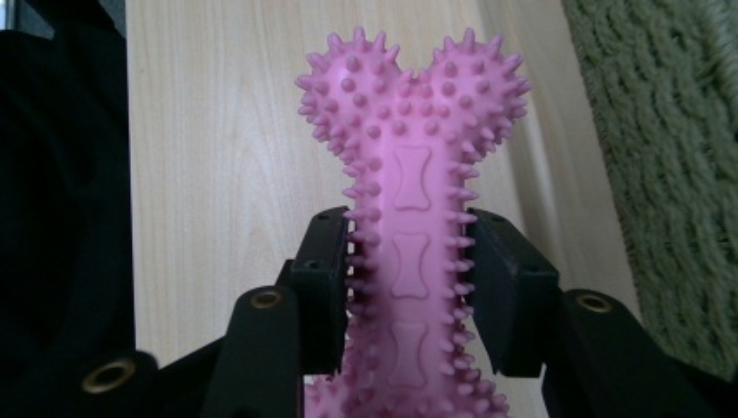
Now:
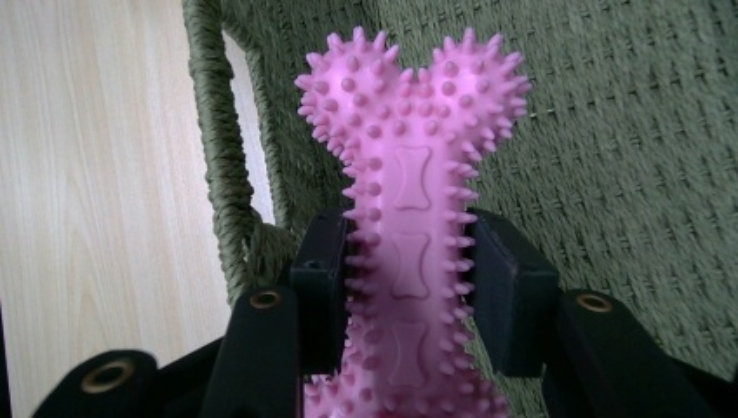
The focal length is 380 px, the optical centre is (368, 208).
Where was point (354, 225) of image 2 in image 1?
on the gripper
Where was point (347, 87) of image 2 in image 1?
moved
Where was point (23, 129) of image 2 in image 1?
[183, 20]
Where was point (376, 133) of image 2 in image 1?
moved
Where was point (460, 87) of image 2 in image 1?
moved
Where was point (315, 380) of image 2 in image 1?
moved
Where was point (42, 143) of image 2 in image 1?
[208, 39]
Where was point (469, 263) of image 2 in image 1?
on the gripper
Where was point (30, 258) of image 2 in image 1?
[178, 178]
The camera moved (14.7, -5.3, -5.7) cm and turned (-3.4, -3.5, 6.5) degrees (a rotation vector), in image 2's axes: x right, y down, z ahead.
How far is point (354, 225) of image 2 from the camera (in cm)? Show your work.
Match in image 1: it moves with the camera, so can't triangulate
Estimated depth ≈ 8.2 cm
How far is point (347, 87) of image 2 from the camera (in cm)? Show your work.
Match in image 1: it moved, so can't triangulate
Estimated depth ≈ 7.5 cm
